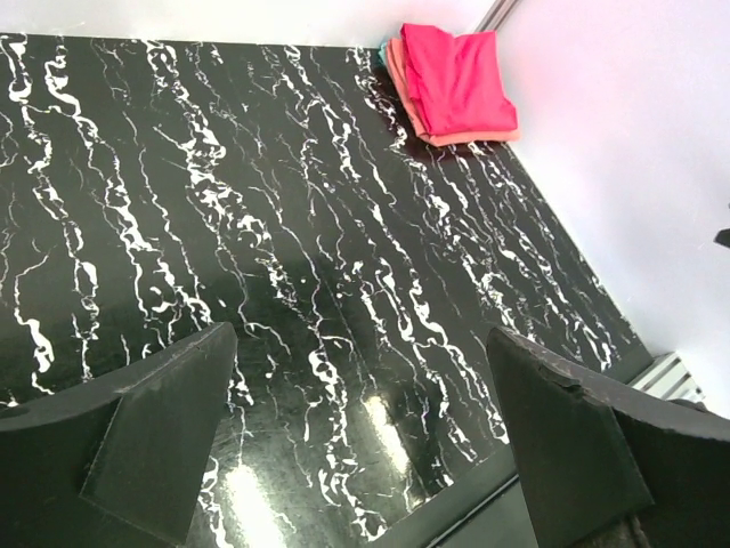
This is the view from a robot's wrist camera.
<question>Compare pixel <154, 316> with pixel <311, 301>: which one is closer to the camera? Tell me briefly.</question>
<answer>Pixel <154, 316> sits closer.</answer>
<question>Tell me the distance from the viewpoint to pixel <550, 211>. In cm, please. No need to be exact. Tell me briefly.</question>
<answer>About 84 cm from the camera.</answer>
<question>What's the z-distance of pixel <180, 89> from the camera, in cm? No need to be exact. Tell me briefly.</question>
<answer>It's 60 cm away.</answer>
